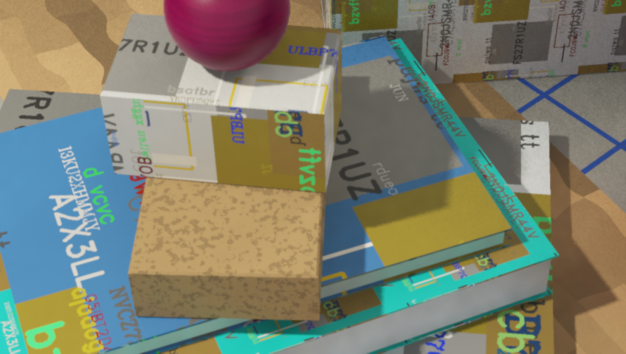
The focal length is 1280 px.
What's the camera's distance to the box at (224, 110)? Roughly is fine.

0.43 meters

Point (441, 29) farther than point (429, 244) by? Roughly is fine.

0.11 meters

distance from the box at (224, 110) to point (396, 349)? Roughly is fine.

0.12 meters

Estimate the camera's range to point (375, 332). Roughly is fine.

0.47 meters

